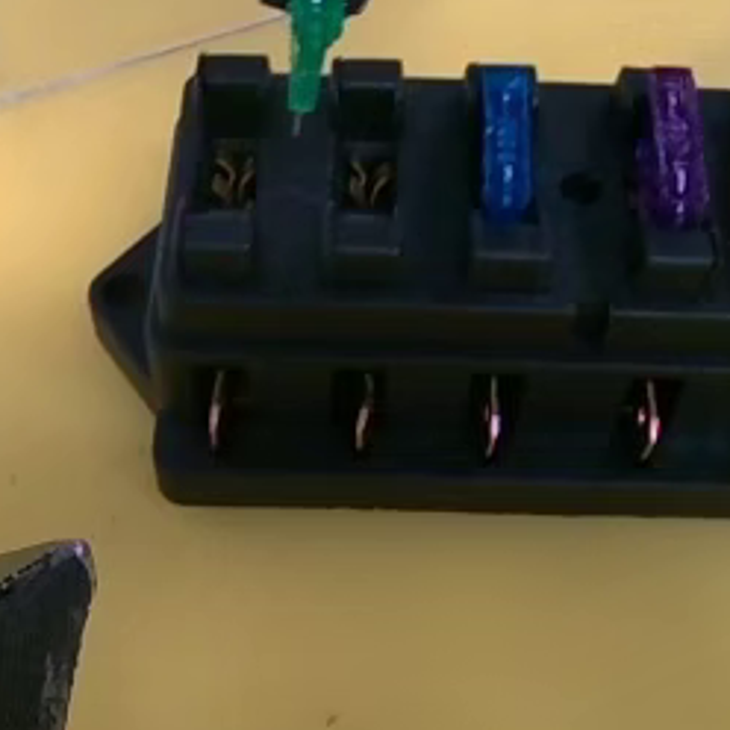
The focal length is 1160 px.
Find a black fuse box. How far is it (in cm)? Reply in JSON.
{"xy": [337, 337], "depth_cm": 13.8}
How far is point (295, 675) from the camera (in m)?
0.143
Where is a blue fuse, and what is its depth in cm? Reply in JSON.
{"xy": [507, 86], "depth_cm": 14.3}
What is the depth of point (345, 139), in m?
0.145
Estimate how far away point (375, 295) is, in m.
0.134
